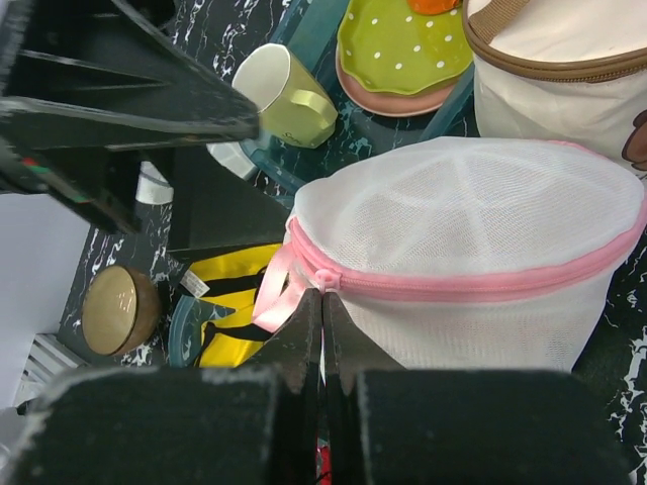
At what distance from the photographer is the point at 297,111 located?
411mm

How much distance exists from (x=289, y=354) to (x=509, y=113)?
0.833 ft

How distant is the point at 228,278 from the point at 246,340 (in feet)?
0.22

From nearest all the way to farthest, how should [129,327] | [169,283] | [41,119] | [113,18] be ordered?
[41,119]
[113,18]
[129,327]
[169,283]

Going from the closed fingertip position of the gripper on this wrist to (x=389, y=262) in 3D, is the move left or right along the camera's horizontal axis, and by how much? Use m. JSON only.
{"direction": "right", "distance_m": 0.024}

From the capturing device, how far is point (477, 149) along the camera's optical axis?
0.18 m

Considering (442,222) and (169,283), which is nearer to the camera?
(442,222)

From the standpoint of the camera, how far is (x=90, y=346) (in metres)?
0.56

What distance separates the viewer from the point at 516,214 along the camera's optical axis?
148 mm

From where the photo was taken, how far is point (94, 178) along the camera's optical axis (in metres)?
0.17

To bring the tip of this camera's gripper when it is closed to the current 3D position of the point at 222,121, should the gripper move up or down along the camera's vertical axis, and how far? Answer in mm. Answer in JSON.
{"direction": "up", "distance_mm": 62}

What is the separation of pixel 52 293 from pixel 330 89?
0.67 meters

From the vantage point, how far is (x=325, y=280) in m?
0.14

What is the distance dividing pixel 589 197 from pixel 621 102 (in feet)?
0.32

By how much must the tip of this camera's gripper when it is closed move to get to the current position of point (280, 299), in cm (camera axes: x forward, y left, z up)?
(1.7, 1.8, -0.3)

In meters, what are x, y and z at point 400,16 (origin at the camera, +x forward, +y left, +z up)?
(0.451, -0.084, 0.264)

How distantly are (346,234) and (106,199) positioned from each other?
0.11 m

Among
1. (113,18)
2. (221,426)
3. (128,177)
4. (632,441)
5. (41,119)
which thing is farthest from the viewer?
(632,441)

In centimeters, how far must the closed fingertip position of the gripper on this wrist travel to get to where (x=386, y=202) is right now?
4.7

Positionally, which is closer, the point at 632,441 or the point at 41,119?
the point at 41,119

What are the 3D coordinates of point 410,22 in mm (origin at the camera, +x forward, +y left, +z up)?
(442, -94, 253)

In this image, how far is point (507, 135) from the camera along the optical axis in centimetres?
28.9

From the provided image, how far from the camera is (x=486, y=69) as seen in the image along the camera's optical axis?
10.22 inches

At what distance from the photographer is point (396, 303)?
0.464 feet

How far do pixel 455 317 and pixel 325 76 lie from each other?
437mm

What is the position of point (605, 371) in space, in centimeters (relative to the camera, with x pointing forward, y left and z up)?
(31.3, -22.2, -10.0)

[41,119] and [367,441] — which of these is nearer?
[367,441]
